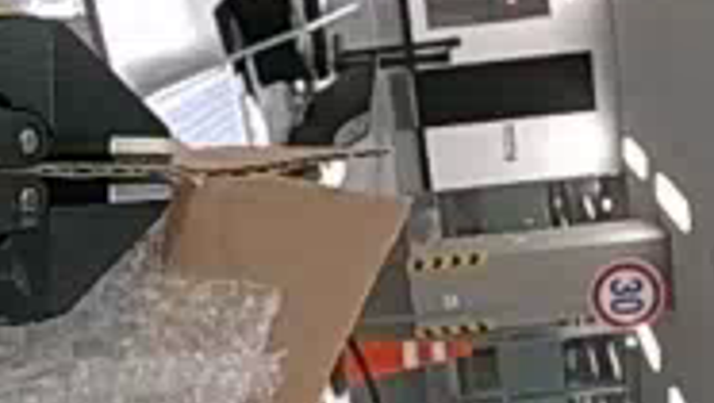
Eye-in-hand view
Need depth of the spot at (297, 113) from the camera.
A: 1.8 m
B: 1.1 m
A
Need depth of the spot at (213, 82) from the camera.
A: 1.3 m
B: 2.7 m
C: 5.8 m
A
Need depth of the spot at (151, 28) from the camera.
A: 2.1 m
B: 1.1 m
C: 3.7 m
B
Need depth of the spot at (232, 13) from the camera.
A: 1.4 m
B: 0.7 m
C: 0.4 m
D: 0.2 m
A
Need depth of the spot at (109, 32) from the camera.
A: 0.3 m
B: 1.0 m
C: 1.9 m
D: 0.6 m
B
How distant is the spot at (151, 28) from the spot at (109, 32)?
0.1 m
